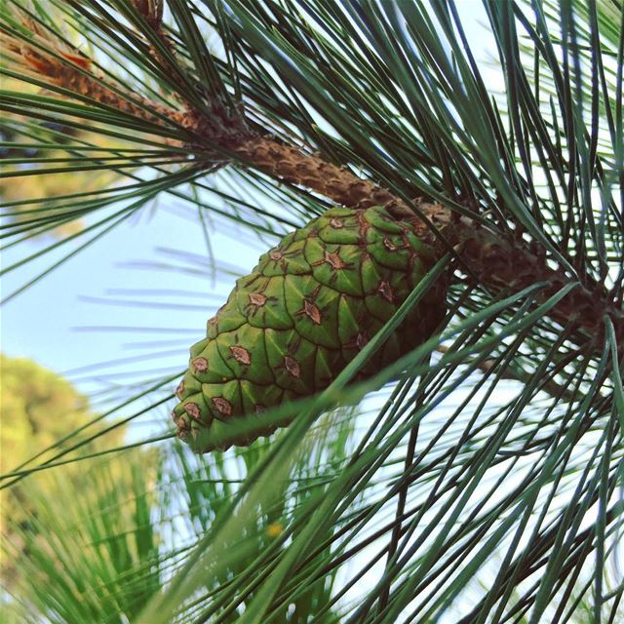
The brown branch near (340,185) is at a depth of thirty-five centimetres.
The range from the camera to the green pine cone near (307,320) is thirty-two centimetres.
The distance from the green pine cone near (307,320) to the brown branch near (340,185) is five centimetres.
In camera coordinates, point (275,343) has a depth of thirty-two centimetres.
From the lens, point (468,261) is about thirty-four centimetres away.
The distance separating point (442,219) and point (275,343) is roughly seven centimetres.
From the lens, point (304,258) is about thirty-three centimetres away.
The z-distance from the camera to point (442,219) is thirty-four centimetres.
